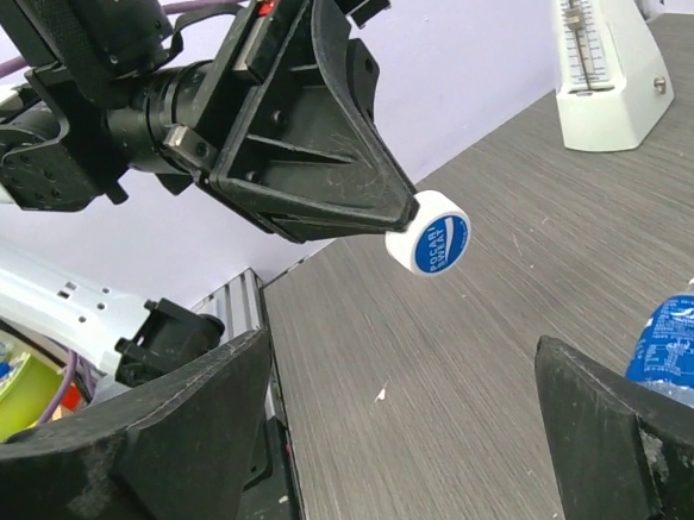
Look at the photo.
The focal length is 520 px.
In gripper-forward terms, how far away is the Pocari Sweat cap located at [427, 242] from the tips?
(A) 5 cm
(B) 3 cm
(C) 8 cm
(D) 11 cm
(A)
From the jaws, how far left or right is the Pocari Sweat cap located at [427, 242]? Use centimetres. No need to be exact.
1 cm right
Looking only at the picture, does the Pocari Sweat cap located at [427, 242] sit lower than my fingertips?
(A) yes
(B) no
(B)
